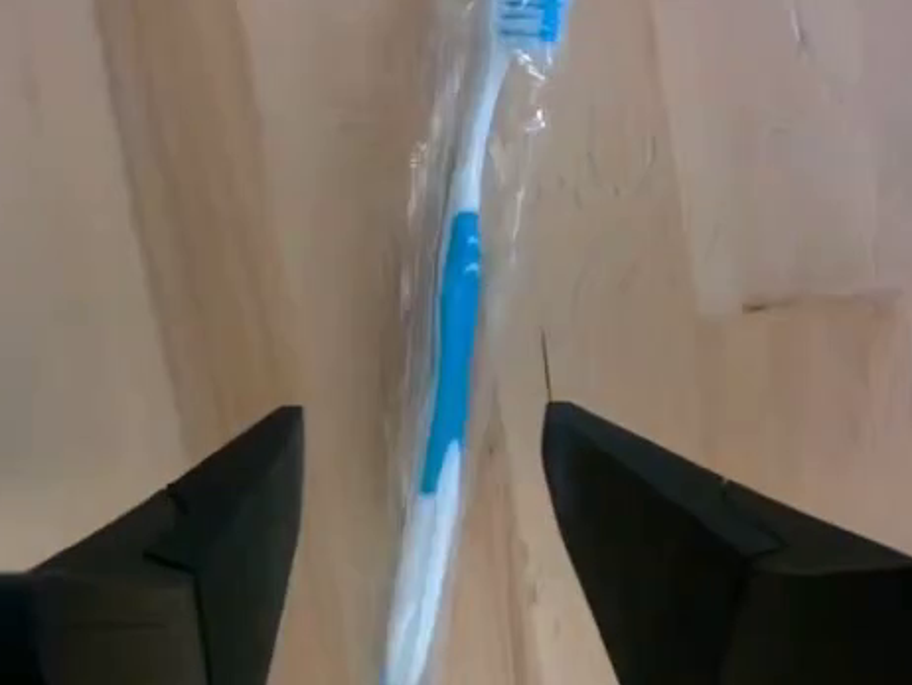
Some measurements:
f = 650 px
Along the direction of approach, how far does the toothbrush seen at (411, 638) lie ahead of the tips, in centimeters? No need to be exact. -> 2 centimeters or so.
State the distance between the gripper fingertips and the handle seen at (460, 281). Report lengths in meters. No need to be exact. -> 0.04 meters from the fingertips.
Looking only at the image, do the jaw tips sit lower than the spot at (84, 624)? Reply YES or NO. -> NO.
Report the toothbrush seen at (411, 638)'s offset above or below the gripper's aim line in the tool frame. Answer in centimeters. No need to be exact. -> Go 6 centimeters down.
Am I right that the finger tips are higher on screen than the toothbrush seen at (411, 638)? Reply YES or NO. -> YES.
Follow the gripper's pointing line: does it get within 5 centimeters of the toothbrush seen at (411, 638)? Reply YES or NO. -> NO.
